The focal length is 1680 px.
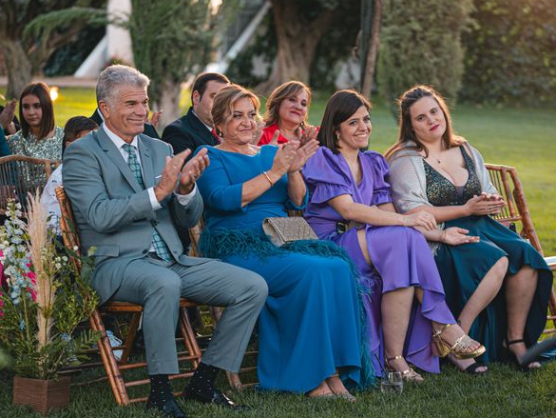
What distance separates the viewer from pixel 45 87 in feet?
39.2

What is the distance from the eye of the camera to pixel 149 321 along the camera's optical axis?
25.5 feet

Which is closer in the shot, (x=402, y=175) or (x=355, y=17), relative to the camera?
(x=402, y=175)

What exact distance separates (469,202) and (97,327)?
8.92ft

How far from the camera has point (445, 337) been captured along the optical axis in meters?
9.15

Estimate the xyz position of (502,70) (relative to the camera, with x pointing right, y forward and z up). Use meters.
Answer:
(6.49, 48.59, 3.99)

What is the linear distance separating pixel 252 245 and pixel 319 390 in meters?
0.94

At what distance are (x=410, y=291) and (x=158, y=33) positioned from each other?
45.3 ft

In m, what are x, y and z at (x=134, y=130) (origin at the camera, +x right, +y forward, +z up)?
(-0.71, 8.36, 0.39)

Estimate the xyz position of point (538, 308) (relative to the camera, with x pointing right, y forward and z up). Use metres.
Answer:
(1.50, 9.69, -0.57)

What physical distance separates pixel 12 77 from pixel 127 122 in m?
24.9

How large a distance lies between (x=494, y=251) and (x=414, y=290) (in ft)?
1.86

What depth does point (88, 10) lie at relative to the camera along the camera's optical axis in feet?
96.7

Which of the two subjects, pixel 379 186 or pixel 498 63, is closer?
pixel 379 186

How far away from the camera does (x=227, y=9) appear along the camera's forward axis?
23845 mm

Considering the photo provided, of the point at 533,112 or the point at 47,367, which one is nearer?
the point at 47,367

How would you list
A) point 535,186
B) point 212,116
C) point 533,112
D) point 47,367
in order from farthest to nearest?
point 533,112
point 535,186
point 212,116
point 47,367

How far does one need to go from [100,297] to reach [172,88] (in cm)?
1541

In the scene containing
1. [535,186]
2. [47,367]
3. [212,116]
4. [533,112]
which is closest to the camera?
[47,367]

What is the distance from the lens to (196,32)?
22.7 metres

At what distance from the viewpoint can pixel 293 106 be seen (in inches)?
435

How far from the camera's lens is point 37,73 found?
138 feet

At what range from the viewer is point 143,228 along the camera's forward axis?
8265mm
